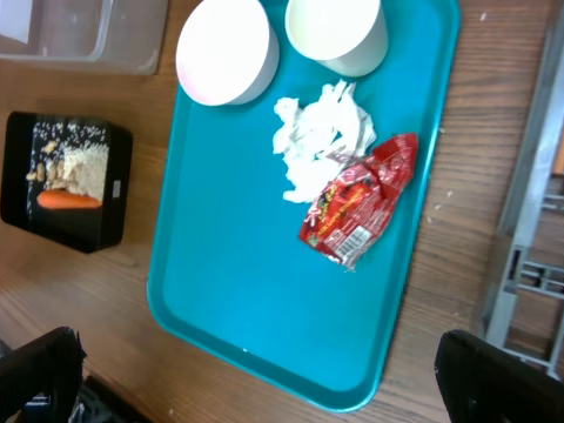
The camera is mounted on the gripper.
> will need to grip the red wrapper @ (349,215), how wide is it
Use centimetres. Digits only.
5.9
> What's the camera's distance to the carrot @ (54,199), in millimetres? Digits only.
583
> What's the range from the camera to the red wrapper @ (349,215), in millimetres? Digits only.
342
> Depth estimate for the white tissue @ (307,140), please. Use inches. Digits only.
14.4
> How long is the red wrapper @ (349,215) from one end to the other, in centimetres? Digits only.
12.4
